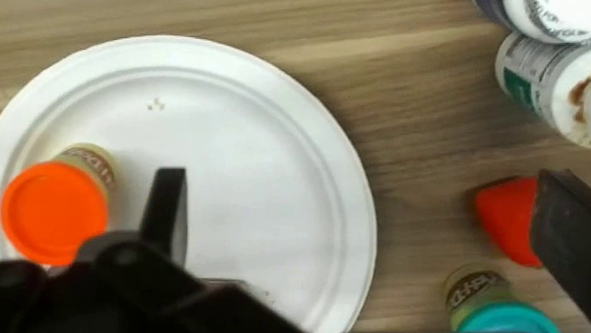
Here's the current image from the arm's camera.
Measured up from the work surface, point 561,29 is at 8 cm.
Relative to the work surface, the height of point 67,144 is 0 cm.
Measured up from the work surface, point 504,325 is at 5 cm.
